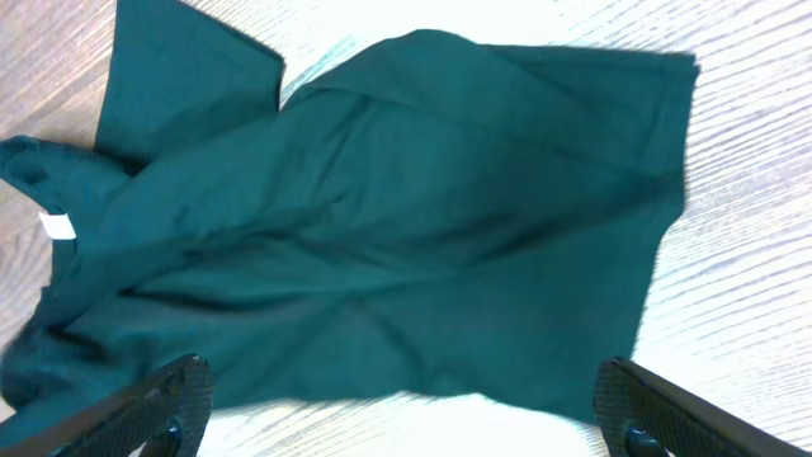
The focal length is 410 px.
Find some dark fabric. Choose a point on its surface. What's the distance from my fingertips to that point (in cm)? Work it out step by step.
Where the fingertips would meet: at (401, 378), depth ≈ 9.5 cm
Dark fabric: at (382, 240), depth ≈ 36.2 cm
Forward = object depth - fingertip depth = 36.2 - 9.5 = 26.7 cm
Right of the fingertips ≈ -1.7 cm
Down from the fingertips ≈ -2.3 cm
Total distance = √(forward² + right² + down²) = √(26.7² + (-1.7)² + (-2.3)²) = 26.9 cm
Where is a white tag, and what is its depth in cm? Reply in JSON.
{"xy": [57, 224], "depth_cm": 40.4}
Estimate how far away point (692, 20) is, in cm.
28.4
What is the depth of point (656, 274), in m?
0.329
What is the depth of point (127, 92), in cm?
37.4
